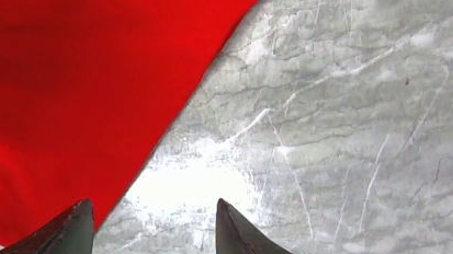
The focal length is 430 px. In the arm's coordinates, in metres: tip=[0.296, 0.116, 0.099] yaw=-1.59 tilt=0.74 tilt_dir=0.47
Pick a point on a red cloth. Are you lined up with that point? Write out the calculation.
Red cloth: at (91, 8)
Where the gripper would land, going straight down: (225, 157)
Offset right in the picture ≈ -0.077 m
Offset up in the picture ≈ 0.079 m
Picture right, in the arm's axes = (cos(yaw), sin(yaw)) = (cos(-1.59), sin(-1.59)) = (-0.019, -1.000)
Picture up, in the arm's axes = (-sin(yaw), cos(yaw)) = (1.000, -0.019)
Move = offset right × picture right + offset up × picture up = -0.077 × (-0.019, -1.000) + 0.079 × (1.000, -0.019) = (0.080, 0.075) m
New position = tip + move = (0.296, 0.116) + (0.080, 0.075) = (0.376, 0.191) m
Length of the move = √(0.080² + 0.075²) = 0.110 m
Lined up (within 0.02 m)? 0.110 ≥ 0.02, so no
